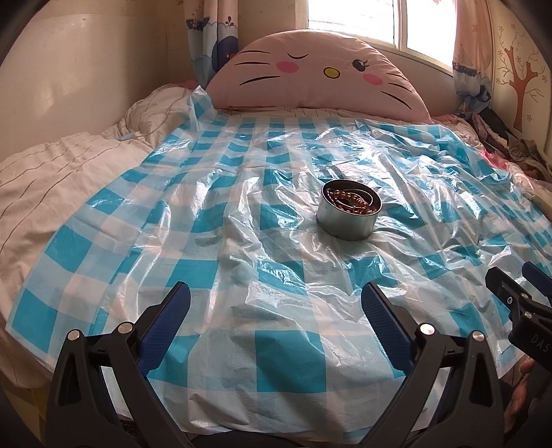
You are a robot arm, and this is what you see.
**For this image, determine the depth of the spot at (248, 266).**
Roughly 23.8 cm.

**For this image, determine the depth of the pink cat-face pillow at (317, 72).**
Roughly 75.1 cm.

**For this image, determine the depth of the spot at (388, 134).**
Roughly 65.4 cm.

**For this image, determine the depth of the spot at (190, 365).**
Roughly 14.0 cm.

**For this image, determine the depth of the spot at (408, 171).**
Roughly 45.1 cm.

